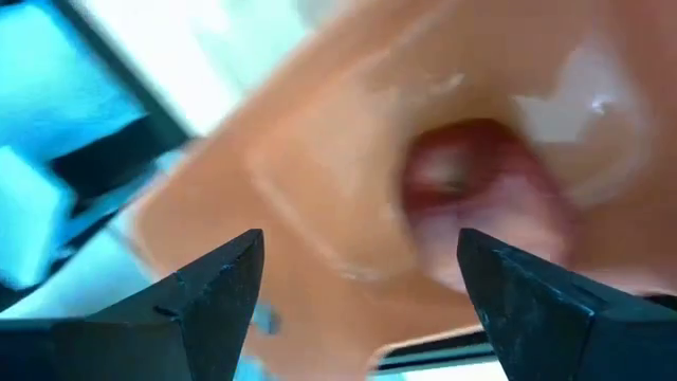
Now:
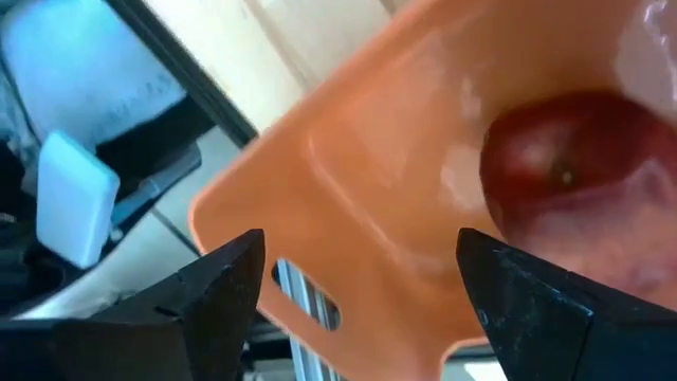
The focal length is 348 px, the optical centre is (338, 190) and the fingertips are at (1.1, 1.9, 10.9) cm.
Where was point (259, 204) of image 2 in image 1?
[201, 213]
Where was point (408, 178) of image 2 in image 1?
[344, 191]
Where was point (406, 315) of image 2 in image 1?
[343, 320]
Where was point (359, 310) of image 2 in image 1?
[295, 315]
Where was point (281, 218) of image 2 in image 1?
[223, 227]
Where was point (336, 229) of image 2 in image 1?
[279, 238]
